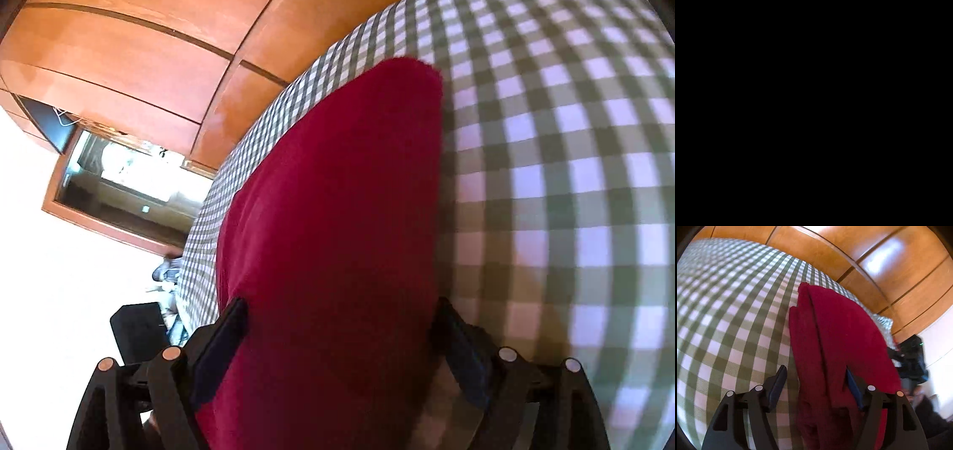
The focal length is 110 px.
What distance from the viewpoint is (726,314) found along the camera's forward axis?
0.097 meters

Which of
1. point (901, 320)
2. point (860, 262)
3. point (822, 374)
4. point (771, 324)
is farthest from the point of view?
point (901, 320)

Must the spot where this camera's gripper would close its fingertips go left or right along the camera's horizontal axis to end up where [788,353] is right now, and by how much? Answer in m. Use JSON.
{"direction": "left", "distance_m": 0.033}

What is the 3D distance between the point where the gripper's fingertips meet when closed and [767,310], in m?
0.107

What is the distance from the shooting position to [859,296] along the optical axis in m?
0.537

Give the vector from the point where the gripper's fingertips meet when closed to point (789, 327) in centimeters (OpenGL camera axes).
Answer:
(-3.5, 5.3, -1.8)

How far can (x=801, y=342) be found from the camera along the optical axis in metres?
0.128

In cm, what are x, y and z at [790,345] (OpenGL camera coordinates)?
(-3.2, -0.6, -13.8)

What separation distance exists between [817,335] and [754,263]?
23.7 cm

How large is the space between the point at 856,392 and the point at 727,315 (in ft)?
0.548

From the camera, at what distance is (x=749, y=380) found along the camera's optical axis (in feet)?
0.281

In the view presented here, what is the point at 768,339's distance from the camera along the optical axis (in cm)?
12.3

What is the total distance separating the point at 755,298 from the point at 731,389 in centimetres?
13.3

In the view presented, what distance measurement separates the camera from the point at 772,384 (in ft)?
0.259

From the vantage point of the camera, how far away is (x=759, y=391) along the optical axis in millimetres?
68

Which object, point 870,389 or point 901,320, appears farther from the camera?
point 901,320

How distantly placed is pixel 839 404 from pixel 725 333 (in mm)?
144

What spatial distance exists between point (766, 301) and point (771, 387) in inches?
5.20

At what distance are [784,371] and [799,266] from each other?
0.332m

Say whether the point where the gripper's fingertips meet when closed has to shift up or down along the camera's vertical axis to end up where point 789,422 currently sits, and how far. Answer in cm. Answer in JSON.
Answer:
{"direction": "down", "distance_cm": 5.1}

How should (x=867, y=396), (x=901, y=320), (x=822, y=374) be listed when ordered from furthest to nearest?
(x=901, y=320) > (x=822, y=374) > (x=867, y=396)

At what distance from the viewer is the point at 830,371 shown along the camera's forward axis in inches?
4.17

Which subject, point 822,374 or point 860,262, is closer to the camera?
point 822,374

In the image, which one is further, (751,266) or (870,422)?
(751,266)

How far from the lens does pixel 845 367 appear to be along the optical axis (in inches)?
4.36

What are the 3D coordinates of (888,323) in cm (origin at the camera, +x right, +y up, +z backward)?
(58.2, 13.5, -67.2)

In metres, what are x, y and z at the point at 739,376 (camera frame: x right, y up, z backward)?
(-0.074, -0.035, -0.080)
